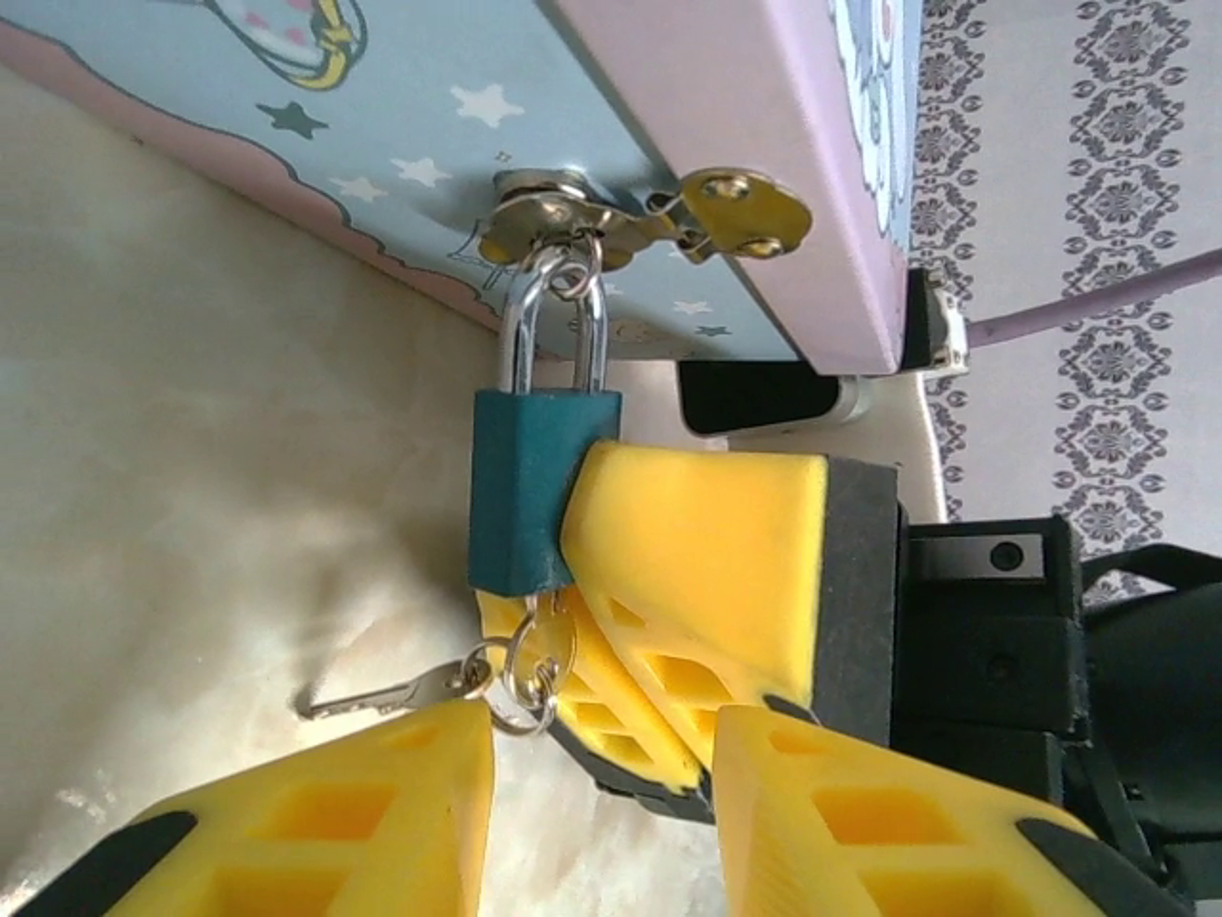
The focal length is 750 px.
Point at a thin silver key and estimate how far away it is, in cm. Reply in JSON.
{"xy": [382, 698], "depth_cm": 12.7}
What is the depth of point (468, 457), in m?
0.15
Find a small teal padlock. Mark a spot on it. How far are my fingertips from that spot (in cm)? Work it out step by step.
Where the fingertips would meet: at (604, 739), depth ≈ 9.4 cm
Small teal padlock: at (543, 488), depth ≈ 9.4 cm
Forward = object depth - fingertip depth = 9.4 - 9.4 = 0.0 cm
Right of the fingertips ≈ -0.8 cm
Down from the fingertips ≈ -3.1 cm
Total distance = √(forward² + right² + down²) = √(0.0² + (-0.8)² + (-3.1)²) = 3.2 cm
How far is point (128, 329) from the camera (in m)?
0.09
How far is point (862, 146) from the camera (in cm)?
8.7
